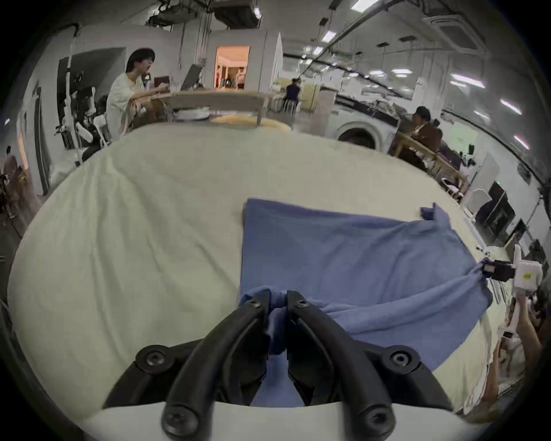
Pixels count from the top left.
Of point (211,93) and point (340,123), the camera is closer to point (211,93).
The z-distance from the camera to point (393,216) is thirty-six centimetres.
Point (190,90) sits sixty-nine centimetres from the camera.
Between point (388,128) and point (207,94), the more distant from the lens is point (388,128).
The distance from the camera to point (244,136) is fifty-eight centimetres.
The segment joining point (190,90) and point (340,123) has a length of one hundred one centimetres.
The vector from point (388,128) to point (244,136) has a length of one hundred eight centimetres.
